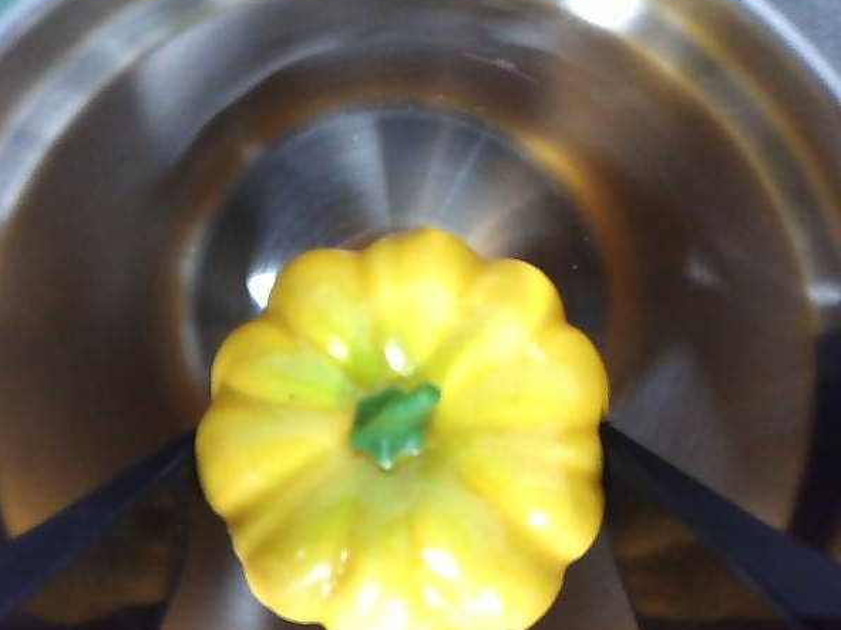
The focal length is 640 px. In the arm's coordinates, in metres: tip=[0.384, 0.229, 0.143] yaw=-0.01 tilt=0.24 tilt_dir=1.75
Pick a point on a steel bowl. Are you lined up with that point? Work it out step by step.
Steel bowl: pixel (103, 239)
Going straight down, the gripper lands at: (402, 449)
Gap right in the picture ≈ -0.066 m
Gap up in the picture ≈ 0.037 m
Picture right, in the arm's axes = (cos(yaw), sin(yaw)) = (cos(-0.01), sin(-0.01)) = (1.000, -0.010)
Picture up, in the arm's axes = (-sin(yaw), cos(yaw)) = (0.010, 1.000)
Move = gap right × picture right + gap up × picture up = -0.066 × (1.000, -0.010) + 0.037 × (0.010, 1.000) = (-0.066, 0.038) m
New position = tip + move = (0.384, 0.229) + (-0.066, 0.038) = (0.318, 0.267) m
Distance to move = √((-0.066)² + 0.038²) = 0.076 m
Lined up (within 0.02 m)? 0.076 ≥ 0.02, so no
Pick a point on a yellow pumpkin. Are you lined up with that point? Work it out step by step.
Yellow pumpkin: pixel (400, 441)
Going straight down, the gripper lands at: (402, 449)
Gap right in the picture ≈ 0.001 m
Gap up in the picture ≈ 0.010 m
Picture right, in the arm's axes = (cos(yaw), sin(yaw)) = (cos(-0.01), sin(-0.01)) = (1.000, -0.010)
Picture up, in the arm's axes = (-sin(yaw), cos(yaw)) = (0.010, 1.000)
Move = gap right × picture right + gap up × picture up = 0.001 × (1.000, -0.010) + 0.010 × (0.010, 1.000) = (0.001, 0.010) m
New position = tip + move = (0.384, 0.229) + (0.001, 0.010) = (0.385, 0.239) m
Distance to move = √(0.001² + 0.010²) = 0.010 m
Lined up (within 0.02 m)? 0.010 < 0.02, so yes
